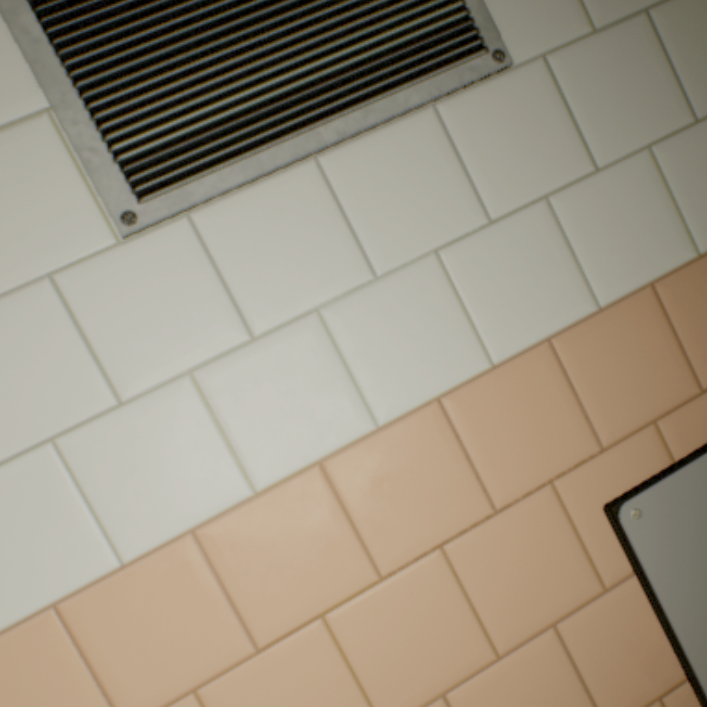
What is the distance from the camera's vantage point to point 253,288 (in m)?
1.10

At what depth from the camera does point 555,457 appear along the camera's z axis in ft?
3.68

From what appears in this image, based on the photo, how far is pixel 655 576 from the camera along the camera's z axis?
1108 mm

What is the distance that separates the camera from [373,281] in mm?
1116

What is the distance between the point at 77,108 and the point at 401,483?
860mm

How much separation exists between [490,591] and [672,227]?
2.68 ft

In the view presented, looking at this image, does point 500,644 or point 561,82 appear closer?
point 500,644

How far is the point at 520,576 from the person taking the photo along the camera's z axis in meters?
1.10

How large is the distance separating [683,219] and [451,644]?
97 centimetres

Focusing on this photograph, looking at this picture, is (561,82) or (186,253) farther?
(561,82)

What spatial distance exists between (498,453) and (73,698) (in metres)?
0.85

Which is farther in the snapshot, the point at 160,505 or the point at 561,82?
the point at 561,82

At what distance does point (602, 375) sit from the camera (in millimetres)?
1138

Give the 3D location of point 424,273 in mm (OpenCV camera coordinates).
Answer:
(140, -148, 1123)

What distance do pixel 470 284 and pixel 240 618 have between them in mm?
742

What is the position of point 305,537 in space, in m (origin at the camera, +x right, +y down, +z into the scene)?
(-0.08, 0.34, 1.08)

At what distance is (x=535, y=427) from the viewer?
112cm

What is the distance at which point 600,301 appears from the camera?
115cm

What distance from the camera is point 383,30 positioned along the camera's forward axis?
1132 mm

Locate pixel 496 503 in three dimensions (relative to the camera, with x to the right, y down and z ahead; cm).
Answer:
(28, 29, 111)

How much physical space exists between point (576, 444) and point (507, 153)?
586mm
